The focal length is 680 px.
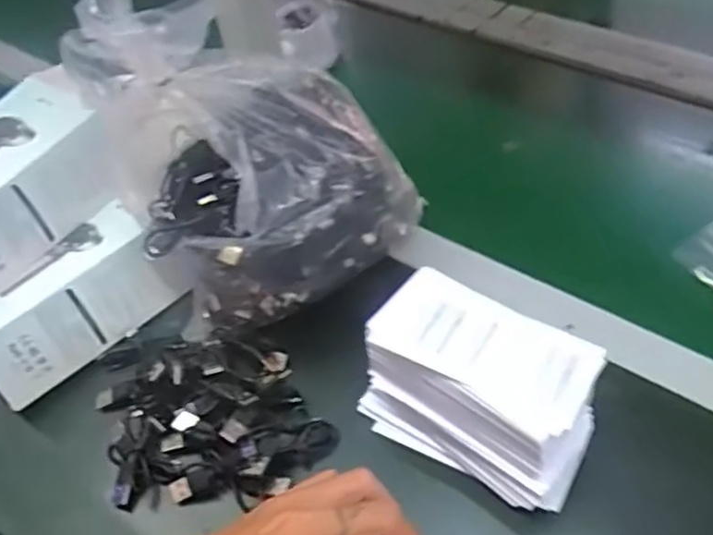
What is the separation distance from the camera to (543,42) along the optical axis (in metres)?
0.789

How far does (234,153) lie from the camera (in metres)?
0.420

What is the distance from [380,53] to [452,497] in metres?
0.520

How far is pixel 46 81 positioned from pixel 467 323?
0.367 metres

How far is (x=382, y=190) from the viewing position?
0.468 metres

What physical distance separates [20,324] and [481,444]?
0.306 m

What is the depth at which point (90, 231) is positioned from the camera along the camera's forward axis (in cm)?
51.7

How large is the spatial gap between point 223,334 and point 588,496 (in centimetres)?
27.1

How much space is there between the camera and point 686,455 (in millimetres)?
397

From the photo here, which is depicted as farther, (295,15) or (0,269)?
(295,15)

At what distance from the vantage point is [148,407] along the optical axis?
452 millimetres

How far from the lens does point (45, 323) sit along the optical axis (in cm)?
47.9

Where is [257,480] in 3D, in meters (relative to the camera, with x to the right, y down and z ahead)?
(-0.060, 0.130, 0.421)

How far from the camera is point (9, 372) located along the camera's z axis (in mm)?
462

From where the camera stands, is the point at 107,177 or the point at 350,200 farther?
the point at 107,177

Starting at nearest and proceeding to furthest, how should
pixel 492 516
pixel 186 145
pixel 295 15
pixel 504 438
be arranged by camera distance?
pixel 504 438 < pixel 492 516 < pixel 186 145 < pixel 295 15

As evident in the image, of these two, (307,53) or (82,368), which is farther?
(307,53)

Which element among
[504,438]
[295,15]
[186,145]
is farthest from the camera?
[295,15]

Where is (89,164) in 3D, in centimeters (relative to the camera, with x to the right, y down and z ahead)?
(-18.6, -7.3, 50.1)

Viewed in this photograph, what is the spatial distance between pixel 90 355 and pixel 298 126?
22.3 centimetres

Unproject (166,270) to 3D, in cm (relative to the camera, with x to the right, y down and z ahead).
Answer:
(-14.0, 0.2, 52.5)

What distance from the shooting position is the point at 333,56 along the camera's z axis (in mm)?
751

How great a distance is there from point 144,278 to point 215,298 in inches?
2.71
